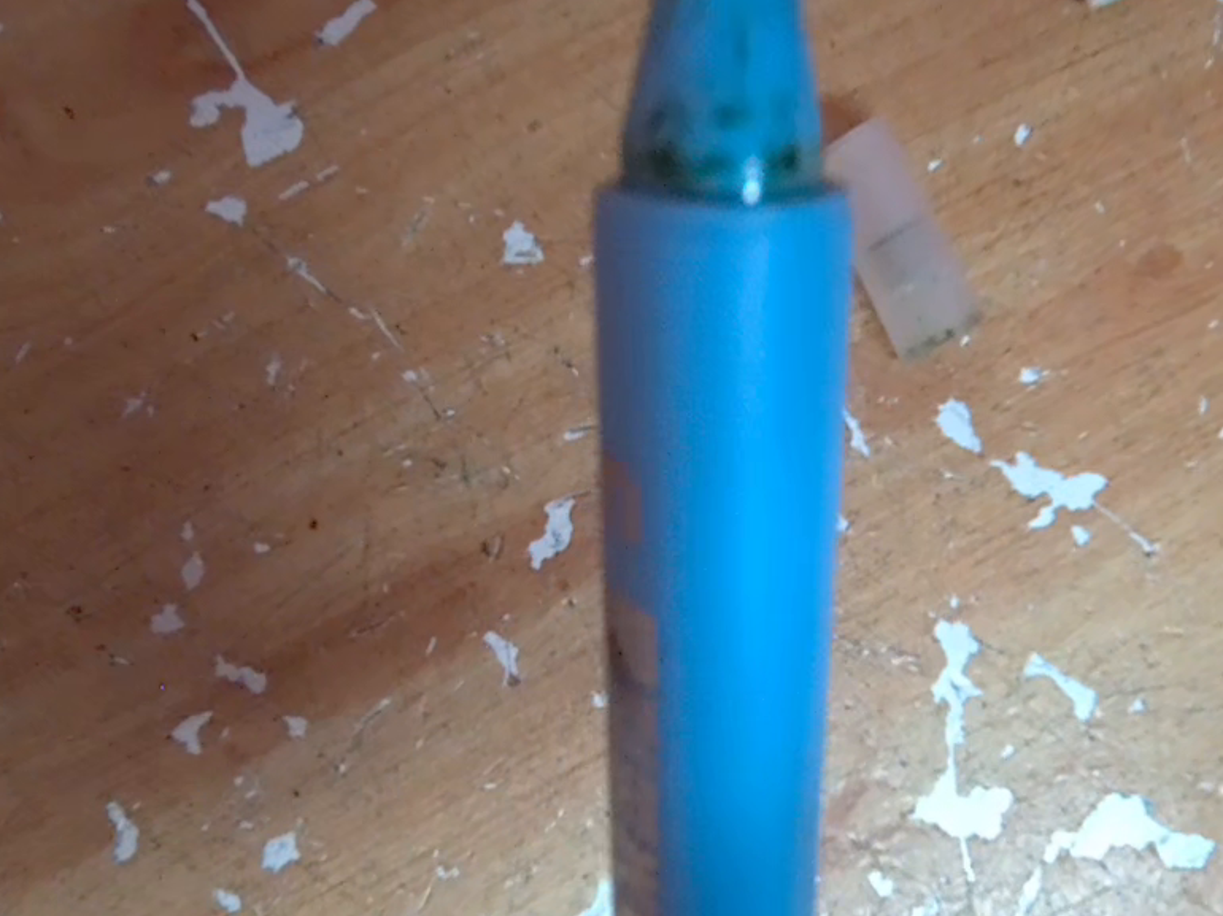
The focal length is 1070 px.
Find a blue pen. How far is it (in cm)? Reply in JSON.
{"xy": [715, 223], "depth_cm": 5.5}
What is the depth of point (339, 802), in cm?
17.4
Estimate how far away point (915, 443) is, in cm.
18.7
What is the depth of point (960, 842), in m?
0.19
